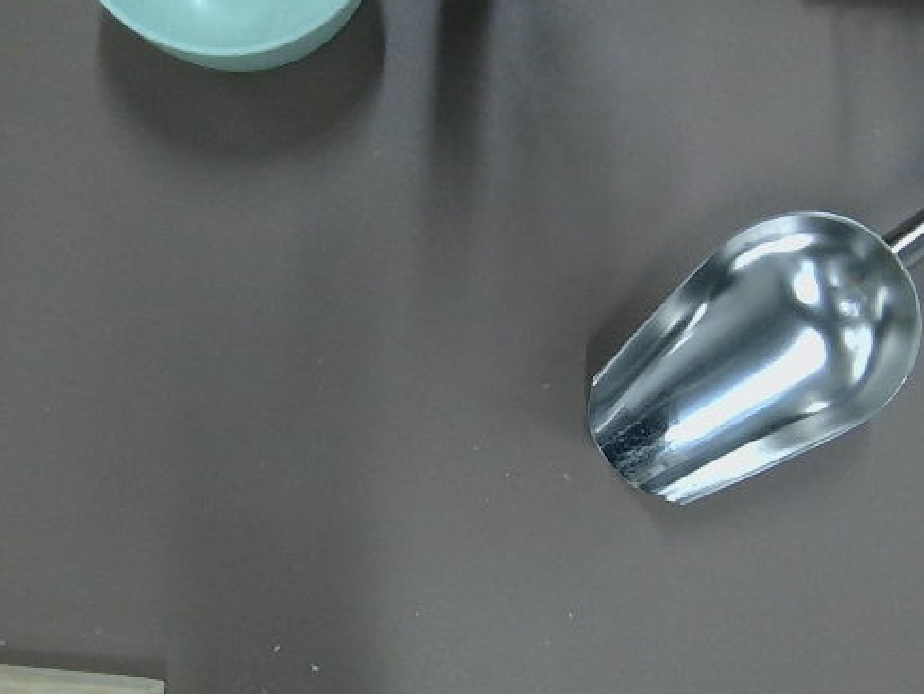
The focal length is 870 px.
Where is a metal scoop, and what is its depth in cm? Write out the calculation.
Location: (788, 337)
Endpoints: (802, 212), (892, 393)
Size in pixels = sqrt((892 - 802)^2 + (393 - 212)^2) = 202 px
Real size ≈ 8.8 cm
Depth = focal length * real size / size in pixels = 870 * 8.8 / 202 = 37.9 cm
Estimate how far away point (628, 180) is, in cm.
42.2
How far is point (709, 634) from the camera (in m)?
0.405
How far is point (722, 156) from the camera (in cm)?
42.5
